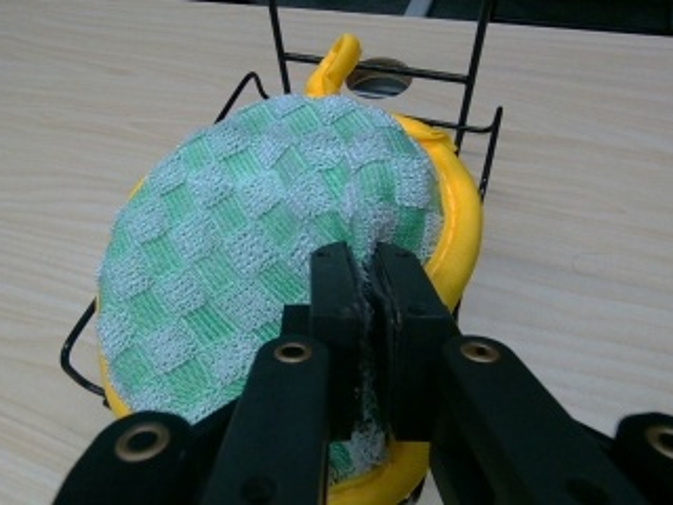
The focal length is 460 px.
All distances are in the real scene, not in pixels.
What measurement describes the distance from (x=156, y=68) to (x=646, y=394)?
0.400m

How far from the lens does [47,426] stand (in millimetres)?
217

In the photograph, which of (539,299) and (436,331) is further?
(539,299)

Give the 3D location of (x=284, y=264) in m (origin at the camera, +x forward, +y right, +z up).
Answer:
(0.113, -0.013, -0.003)

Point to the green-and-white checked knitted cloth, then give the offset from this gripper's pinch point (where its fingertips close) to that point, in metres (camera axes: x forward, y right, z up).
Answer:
[263, 253], offset (0.002, -0.023, 0.006)

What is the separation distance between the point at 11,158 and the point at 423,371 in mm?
371

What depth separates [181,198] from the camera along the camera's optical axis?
5.17 inches

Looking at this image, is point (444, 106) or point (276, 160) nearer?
point (276, 160)

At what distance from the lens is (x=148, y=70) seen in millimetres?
376

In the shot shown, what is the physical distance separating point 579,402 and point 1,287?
1.041 ft

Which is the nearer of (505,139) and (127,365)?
(127,365)

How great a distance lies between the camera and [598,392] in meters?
0.206

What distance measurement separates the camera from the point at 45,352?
0.783 feet

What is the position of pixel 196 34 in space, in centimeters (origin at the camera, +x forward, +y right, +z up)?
(40.2, -12.5, 19.4)

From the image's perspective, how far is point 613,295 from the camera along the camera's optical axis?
0.758ft

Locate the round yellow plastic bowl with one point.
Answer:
(459, 226)

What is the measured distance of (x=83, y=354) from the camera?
23.6 cm

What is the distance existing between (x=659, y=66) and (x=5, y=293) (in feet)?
1.480

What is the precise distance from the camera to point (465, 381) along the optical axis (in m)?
0.066
